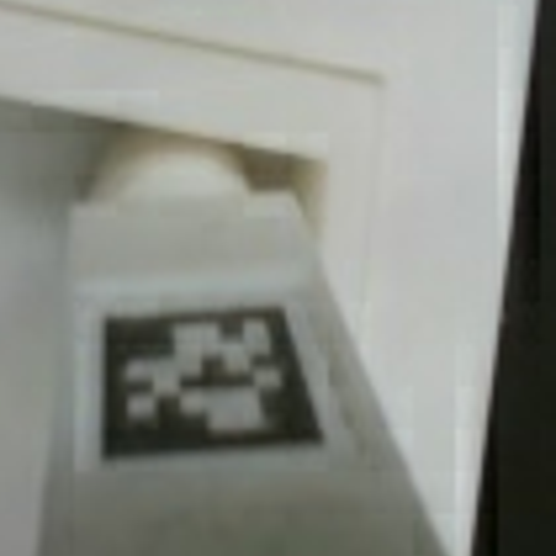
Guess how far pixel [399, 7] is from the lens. Its depth is about 0.118 m.
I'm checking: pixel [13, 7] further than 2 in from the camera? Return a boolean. true
